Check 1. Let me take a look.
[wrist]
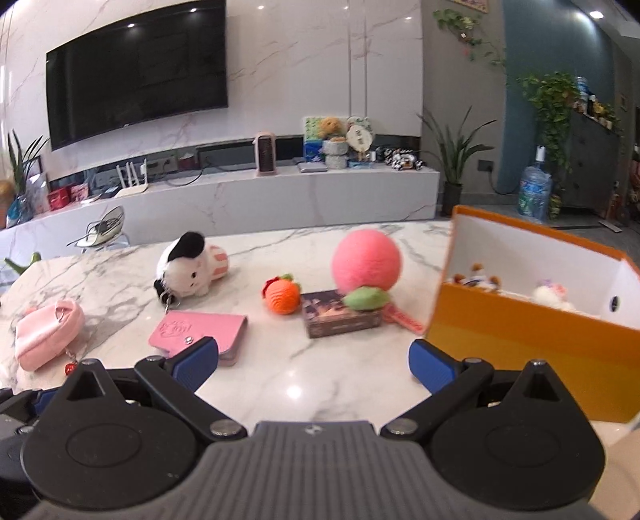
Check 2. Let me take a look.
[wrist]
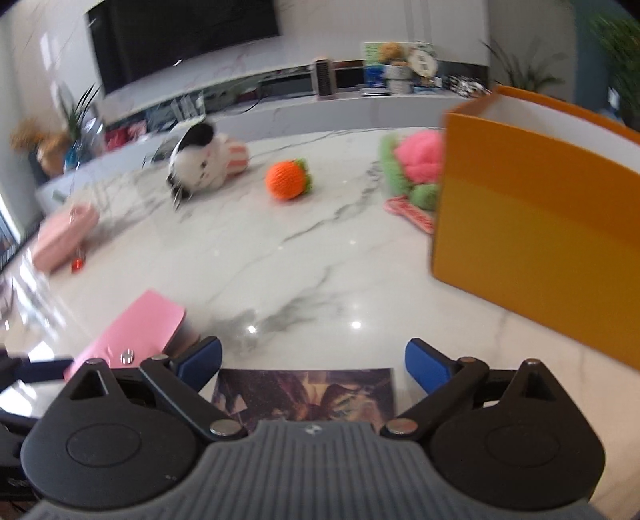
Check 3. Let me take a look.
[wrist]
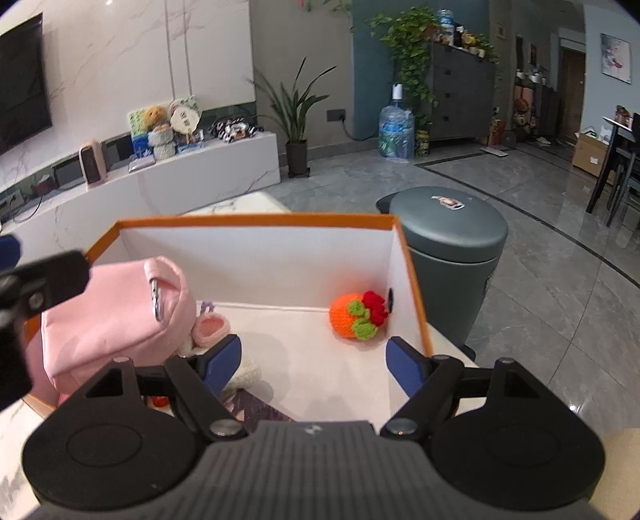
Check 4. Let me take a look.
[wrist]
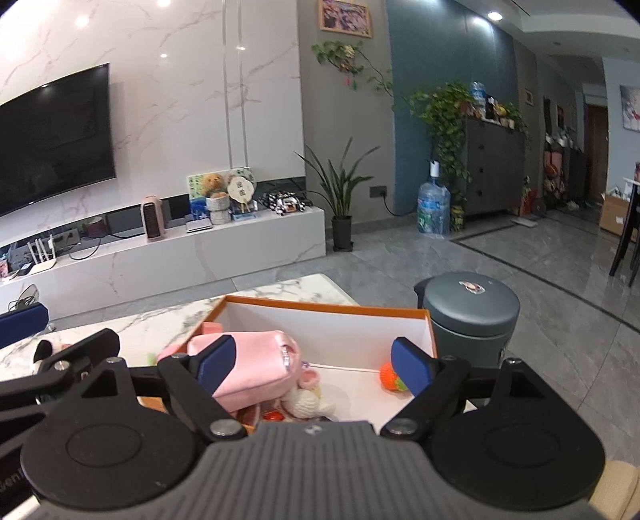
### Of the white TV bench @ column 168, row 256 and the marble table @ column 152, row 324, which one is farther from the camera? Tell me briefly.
The more distant is the white TV bench.

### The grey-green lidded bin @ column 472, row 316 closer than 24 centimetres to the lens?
No

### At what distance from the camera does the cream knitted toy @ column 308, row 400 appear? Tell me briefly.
It's 30.5 centimetres away.

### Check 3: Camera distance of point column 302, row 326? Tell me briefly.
That's 30.0 centimetres.

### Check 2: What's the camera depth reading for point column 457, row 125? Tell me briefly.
About 12.6 centimetres.

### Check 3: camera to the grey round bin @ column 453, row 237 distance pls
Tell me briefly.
45.3 centimetres from the camera.

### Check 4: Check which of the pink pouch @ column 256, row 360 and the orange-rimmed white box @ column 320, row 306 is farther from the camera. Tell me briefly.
The orange-rimmed white box, it's more distant.

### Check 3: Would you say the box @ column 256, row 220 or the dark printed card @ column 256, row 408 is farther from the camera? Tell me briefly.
The box is farther.

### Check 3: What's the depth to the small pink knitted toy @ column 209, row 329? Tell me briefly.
The small pink knitted toy @ column 209, row 329 sits about 20.5 centimetres away.

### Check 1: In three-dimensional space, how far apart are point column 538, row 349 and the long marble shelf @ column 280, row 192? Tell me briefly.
Estimated: 143.5 centimetres.

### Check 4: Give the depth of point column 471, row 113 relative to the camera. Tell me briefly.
Depth: 210.8 centimetres.

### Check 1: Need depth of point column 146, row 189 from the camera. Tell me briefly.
The camera is 141.9 centimetres from point column 146, row 189.

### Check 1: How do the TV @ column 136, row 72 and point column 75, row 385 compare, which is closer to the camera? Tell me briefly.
Pretty sure it's point column 75, row 385.

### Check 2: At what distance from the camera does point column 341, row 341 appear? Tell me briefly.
Estimated at 17.5 centimetres.

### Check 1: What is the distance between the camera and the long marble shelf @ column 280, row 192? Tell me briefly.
Roughly 149.6 centimetres from the viewpoint.

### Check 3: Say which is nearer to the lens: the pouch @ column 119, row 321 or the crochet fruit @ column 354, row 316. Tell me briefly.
The pouch is closer.

